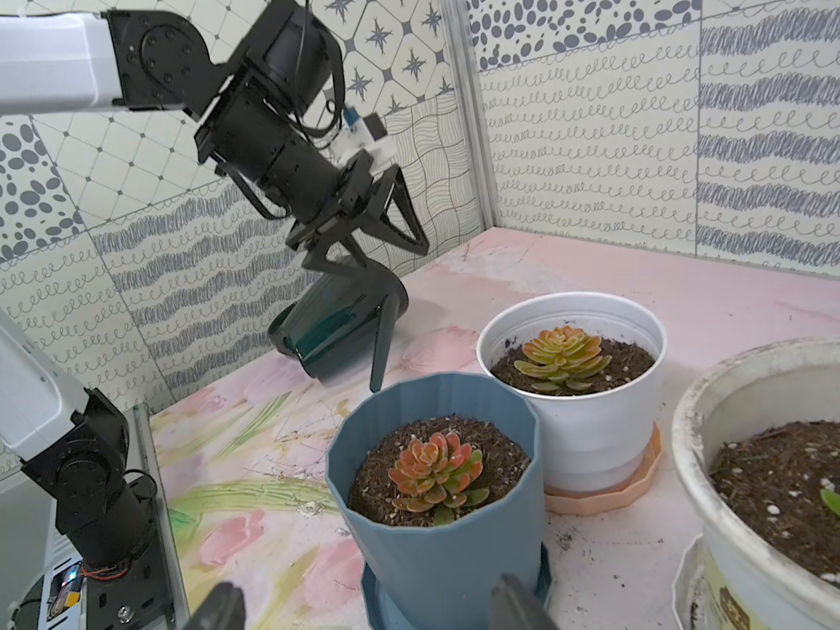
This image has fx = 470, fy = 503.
the white pot near <595, 431> distance from fingertips (centimetres): 27.1
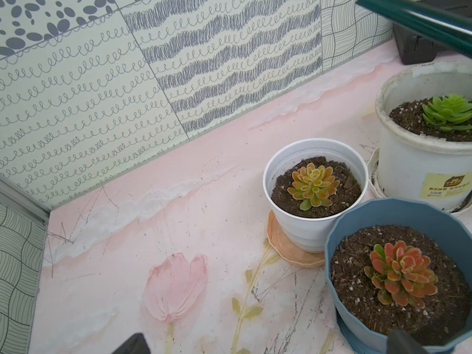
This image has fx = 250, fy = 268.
the larger white pot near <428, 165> distance from fingertips (centimetres): 29.9
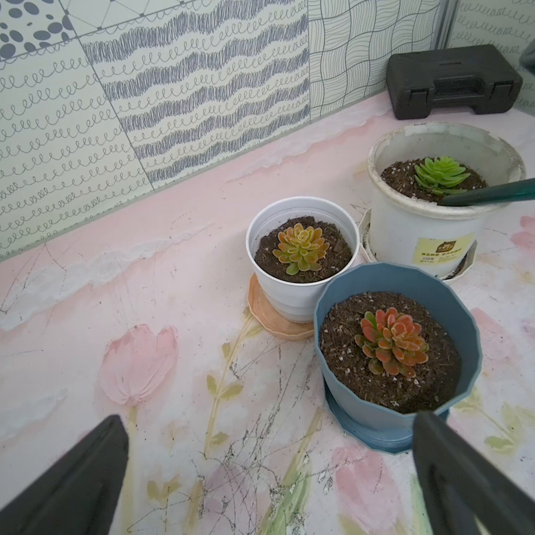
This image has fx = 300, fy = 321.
the big white pot near <421, 232> distance from fingertips (centimetres): 32.0
